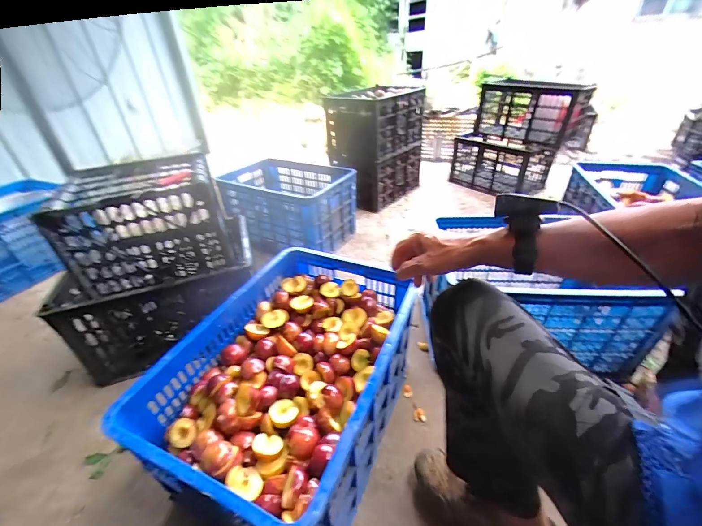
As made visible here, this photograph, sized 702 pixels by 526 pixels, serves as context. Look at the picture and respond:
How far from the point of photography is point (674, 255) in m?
0.327

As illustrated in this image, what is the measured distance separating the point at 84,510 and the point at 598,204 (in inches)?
65.67

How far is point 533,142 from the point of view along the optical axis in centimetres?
179.7

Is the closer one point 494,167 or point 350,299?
point 350,299

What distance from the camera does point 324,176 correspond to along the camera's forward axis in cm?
145.2

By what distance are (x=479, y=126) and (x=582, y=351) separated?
5.684 feet

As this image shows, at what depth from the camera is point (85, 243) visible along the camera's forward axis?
2.338 feet

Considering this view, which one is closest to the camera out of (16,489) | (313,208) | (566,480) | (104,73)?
(566,480)

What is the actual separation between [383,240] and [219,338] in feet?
3.406

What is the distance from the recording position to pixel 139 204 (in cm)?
71.2

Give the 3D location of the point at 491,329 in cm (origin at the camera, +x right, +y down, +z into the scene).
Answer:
(17.9, 8.5, 40.0)

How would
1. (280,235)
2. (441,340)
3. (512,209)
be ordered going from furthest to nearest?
1. (280,235)
2. (441,340)
3. (512,209)

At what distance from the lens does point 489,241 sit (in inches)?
16.37

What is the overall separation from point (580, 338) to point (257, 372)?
0.762 m

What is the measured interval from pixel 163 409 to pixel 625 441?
67.3cm

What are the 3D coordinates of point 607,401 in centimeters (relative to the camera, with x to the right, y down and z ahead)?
(28.7, 15.5, 35.3)

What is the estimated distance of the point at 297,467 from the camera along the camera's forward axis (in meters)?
0.483

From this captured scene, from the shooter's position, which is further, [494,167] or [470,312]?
[494,167]

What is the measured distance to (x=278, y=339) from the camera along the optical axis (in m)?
0.689

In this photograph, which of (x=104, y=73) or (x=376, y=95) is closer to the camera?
(x=376, y=95)

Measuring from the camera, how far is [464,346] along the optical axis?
42.1cm

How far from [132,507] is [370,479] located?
0.496 meters

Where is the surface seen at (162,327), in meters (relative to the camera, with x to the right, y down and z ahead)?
(-0.526, 0.180, 0.879)
